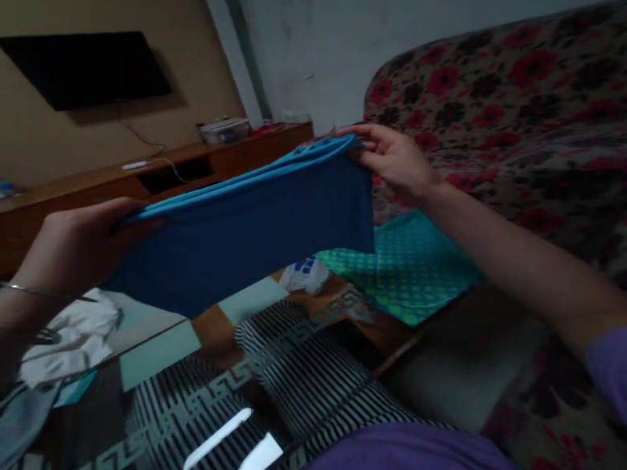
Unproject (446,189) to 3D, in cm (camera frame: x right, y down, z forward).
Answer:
(13.0, -6.1, 25.4)

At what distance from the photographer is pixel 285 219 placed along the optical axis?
0.296 m

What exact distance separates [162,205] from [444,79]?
1423 mm

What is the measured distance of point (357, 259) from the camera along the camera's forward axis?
53.6cm

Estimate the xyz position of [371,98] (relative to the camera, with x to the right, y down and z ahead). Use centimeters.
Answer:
(32.6, -102.5, 137.3)

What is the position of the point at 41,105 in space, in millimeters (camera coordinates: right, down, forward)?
(-1520, -964, 1209)

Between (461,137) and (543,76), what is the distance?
1.099 ft

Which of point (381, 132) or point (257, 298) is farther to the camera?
point (257, 298)

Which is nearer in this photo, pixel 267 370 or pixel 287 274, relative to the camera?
pixel 267 370

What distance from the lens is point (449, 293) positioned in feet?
1.422

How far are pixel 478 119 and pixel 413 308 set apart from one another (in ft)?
3.893

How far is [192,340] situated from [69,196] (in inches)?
55.32

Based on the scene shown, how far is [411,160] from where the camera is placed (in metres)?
0.256

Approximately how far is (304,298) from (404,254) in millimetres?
427

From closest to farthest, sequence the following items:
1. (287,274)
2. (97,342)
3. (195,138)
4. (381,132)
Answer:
(381,132) < (97,342) < (287,274) < (195,138)

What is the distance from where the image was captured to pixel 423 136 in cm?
126.6

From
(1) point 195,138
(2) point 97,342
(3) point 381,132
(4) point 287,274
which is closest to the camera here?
(3) point 381,132

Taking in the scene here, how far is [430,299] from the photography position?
1.434ft

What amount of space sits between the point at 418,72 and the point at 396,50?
1.702 ft

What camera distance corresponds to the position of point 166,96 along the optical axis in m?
1.633

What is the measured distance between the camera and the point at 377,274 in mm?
494

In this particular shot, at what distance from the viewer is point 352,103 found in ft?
5.761

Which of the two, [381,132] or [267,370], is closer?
[381,132]
